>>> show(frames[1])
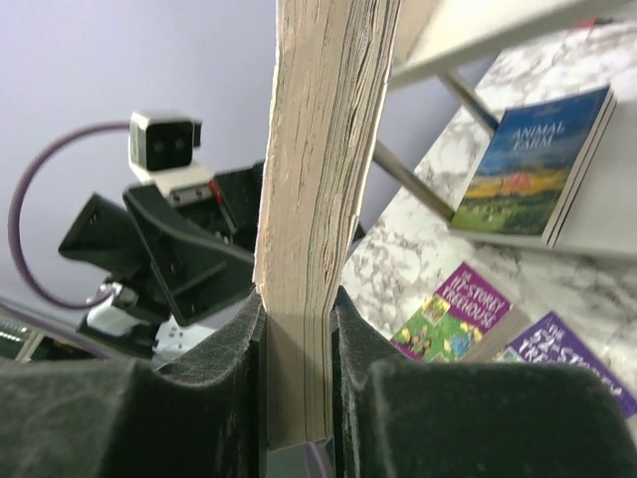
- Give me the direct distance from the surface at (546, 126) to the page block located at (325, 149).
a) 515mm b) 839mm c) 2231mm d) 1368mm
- a) 515mm
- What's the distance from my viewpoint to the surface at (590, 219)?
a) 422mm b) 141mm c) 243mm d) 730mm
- a) 422mm
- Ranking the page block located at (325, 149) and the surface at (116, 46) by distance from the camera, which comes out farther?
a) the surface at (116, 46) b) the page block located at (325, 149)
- a) the surface at (116, 46)
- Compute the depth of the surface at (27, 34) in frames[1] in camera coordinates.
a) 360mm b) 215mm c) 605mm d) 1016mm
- c) 605mm
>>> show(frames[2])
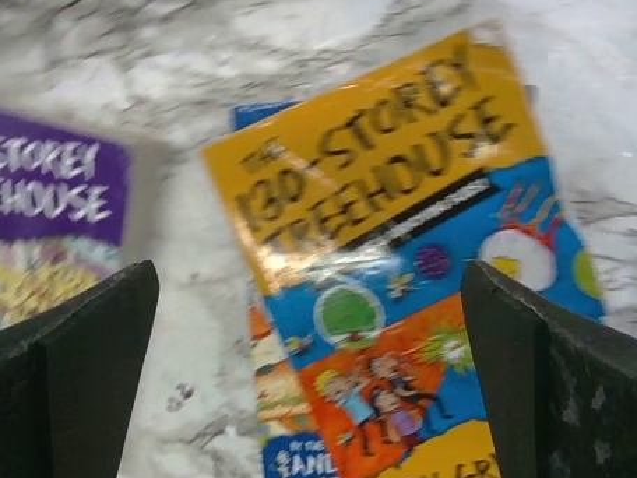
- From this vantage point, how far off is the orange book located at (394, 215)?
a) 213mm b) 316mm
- a) 213mm
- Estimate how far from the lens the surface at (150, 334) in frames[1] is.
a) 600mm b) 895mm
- a) 600mm
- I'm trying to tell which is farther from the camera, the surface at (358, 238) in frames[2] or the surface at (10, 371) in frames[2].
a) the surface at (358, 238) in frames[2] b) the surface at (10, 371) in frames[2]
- a) the surface at (358, 238) in frames[2]
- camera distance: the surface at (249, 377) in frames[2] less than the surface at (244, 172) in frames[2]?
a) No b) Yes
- a) No
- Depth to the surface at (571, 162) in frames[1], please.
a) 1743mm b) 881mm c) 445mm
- c) 445mm
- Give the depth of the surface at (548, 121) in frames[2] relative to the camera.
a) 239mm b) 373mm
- a) 239mm
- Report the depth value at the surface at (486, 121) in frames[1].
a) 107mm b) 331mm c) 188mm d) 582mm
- d) 582mm
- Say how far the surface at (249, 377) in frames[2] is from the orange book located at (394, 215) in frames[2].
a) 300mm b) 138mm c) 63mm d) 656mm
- b) 138mm
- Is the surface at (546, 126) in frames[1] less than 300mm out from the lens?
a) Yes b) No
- b) No
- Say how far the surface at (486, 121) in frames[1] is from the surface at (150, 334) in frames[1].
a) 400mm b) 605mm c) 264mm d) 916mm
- b) 605mm
